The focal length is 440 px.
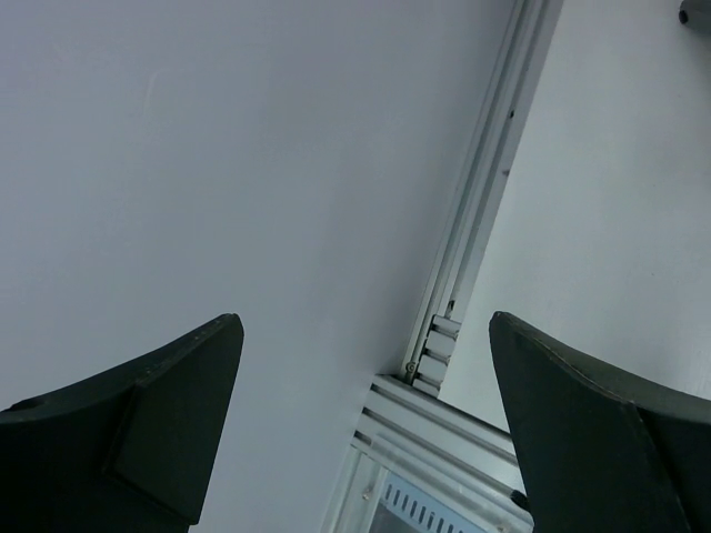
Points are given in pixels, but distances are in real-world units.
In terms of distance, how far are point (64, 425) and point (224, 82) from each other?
0.902 feet

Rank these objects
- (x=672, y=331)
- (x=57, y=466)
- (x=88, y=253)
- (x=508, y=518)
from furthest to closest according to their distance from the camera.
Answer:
1. (x=508, y=518)
2. (x=672, y=331)
3. (x=88, y=253)
4. (x=57, y=466)

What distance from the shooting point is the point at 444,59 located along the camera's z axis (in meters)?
0.473

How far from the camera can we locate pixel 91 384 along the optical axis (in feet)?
0.282

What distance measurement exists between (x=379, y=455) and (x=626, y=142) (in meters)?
0.414

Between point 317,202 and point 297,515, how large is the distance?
33.8 cm

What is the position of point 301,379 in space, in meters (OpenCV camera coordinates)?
(-0.058, 0.110, 0.424)

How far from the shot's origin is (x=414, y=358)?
1.701ft

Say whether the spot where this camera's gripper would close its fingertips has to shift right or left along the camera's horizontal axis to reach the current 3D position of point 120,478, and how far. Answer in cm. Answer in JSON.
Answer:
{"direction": "left", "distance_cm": 4.4}

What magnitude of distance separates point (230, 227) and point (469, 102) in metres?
0.353

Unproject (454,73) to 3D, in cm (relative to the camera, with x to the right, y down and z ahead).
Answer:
(10.7, -22.1, 49.3)

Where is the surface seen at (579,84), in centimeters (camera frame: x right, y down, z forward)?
(22.6, -18.9, 44.6)

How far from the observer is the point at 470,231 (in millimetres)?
509

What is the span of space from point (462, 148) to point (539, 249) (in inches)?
6.84

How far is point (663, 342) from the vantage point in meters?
0.363

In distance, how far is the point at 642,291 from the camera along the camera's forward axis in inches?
14.90

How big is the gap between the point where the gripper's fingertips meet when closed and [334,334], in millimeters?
303

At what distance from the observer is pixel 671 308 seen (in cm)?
36.4

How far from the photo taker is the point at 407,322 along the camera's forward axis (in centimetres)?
54.0

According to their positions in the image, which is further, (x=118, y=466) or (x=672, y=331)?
(x=672, y=331)

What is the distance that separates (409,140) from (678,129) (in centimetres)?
24.7

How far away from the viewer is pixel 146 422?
0.086 metres

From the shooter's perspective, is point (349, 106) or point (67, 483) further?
point (349, 106)

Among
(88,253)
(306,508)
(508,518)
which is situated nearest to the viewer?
(88,253)

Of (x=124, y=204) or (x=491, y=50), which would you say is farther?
(x=491, y=50)

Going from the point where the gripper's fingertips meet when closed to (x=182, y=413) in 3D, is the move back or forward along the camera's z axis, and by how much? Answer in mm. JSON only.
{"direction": "back", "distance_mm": 46}

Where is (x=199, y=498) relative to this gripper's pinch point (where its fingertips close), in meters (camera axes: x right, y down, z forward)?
(-0.043, 0.041, -0.036)
